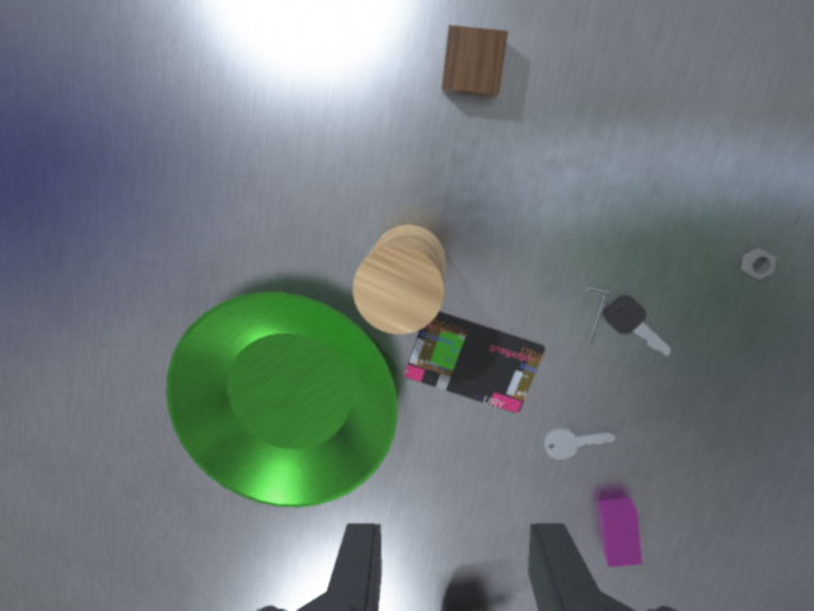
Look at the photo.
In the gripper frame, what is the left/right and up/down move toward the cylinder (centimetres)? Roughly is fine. Left by 2 centimetres / up by 4 centimetres
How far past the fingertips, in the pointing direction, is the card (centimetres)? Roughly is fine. 24 centimetres
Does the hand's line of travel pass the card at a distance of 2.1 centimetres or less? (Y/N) N
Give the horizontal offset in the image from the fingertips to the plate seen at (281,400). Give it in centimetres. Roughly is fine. Left by 11 centimetres
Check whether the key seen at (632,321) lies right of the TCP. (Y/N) Y
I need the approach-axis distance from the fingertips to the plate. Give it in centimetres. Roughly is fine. 25 centimetres
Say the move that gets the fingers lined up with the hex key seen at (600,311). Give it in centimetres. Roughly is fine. Right by 11 centimetres / up by 0 centimetres
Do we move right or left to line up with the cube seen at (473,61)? Right
